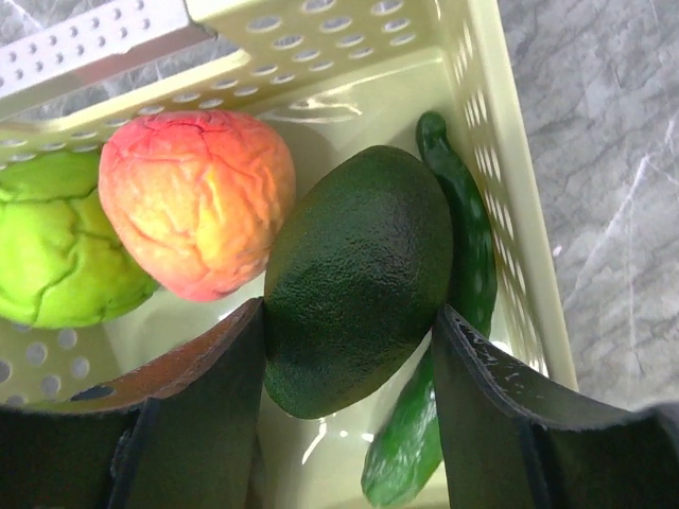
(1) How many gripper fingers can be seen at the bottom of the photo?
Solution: Two fingers
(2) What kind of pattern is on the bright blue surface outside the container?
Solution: The surface is grey, not blue, with a marbled pattern.
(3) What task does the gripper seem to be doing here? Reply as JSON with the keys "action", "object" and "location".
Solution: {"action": "picking up or placing", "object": "dark green avocado-like item", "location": "pale yellow-green basket"}
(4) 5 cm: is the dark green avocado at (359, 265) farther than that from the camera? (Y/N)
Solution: Y.
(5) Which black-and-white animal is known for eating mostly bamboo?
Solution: The giant panda
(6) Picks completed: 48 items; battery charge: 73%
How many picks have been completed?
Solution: 48 items
